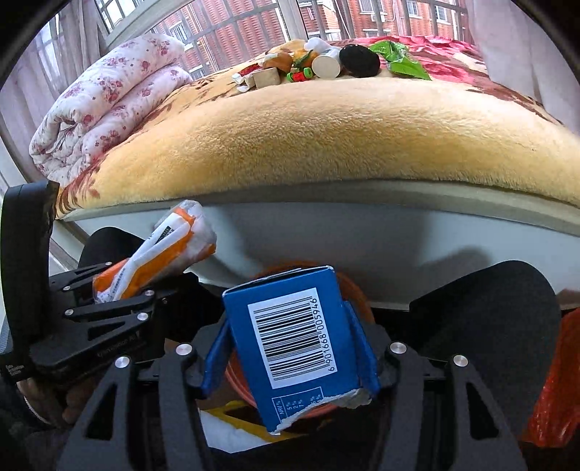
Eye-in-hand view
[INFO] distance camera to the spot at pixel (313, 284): 9.5 centimeters.
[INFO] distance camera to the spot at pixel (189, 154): 18.2 centimeters.
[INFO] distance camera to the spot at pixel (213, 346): 7.9 centimeters.
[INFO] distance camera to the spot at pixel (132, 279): 12.0 centimeters.
